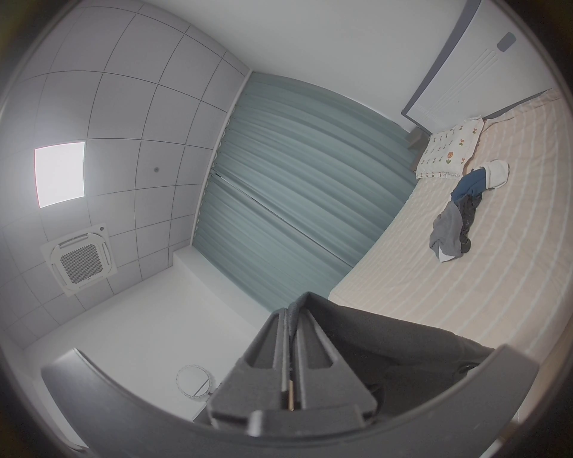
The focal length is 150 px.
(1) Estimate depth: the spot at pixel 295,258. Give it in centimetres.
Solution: 214.0
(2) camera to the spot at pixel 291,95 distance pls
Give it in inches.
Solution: 61.8
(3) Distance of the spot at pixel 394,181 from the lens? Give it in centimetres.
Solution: 143.7
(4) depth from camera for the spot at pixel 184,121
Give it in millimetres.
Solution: 1421
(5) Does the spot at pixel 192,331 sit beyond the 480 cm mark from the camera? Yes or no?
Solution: No
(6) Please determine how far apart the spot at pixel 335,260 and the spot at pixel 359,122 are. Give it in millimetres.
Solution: 1687
